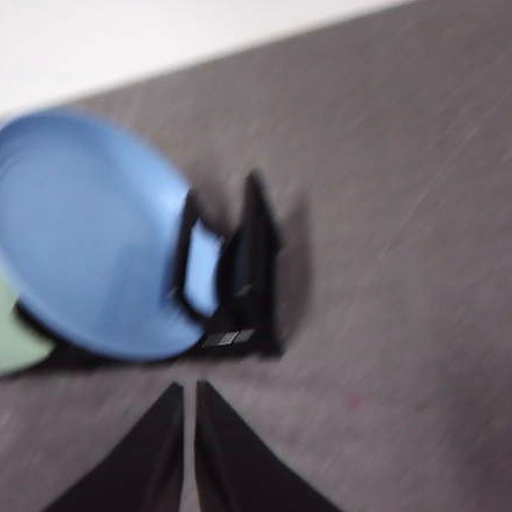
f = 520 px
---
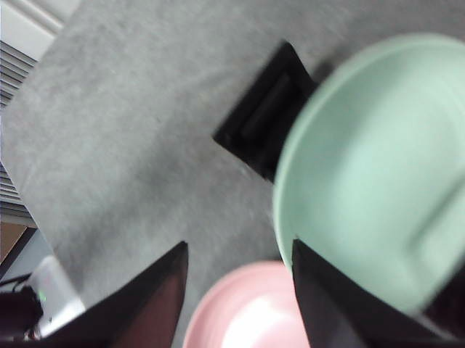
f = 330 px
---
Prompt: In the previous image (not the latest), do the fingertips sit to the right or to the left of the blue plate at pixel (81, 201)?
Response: Right.

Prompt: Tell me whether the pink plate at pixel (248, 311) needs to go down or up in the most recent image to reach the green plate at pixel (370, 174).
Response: Up.

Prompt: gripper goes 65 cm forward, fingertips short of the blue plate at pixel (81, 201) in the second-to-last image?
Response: No.

